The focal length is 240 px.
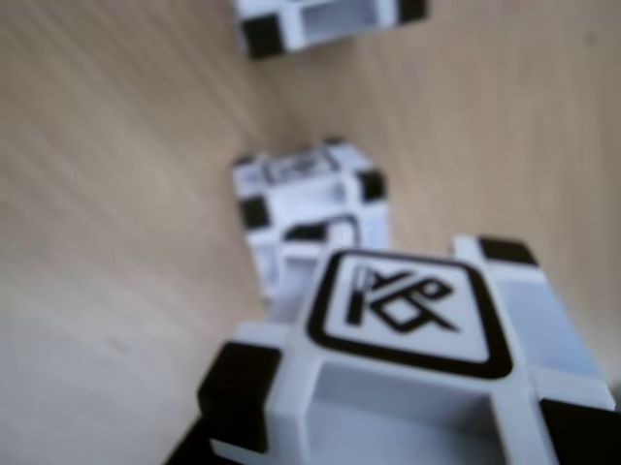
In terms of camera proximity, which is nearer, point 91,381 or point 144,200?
point 144,200

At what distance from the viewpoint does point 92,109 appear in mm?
124

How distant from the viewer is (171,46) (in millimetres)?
113

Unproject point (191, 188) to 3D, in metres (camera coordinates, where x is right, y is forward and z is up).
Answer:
(-0.066, 0.140, 0.026)

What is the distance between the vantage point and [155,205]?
0.14 meters

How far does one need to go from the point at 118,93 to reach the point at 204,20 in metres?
0.06

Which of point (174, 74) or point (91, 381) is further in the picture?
point (91, 381)

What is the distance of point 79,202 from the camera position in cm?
14.4

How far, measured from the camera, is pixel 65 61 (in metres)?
0.12

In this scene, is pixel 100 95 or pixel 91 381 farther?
pixel 91 381

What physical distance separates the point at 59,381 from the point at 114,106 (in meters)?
0.25

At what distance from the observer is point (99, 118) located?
0.12 m

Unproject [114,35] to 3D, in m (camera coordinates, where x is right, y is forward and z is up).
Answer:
(-0.090, 0.111, 0.094)

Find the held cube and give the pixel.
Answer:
(408,359)

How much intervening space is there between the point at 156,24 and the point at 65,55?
0.164ft

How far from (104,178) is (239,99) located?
0.303 feet

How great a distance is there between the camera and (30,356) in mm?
201

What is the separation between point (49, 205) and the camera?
0.14 metres
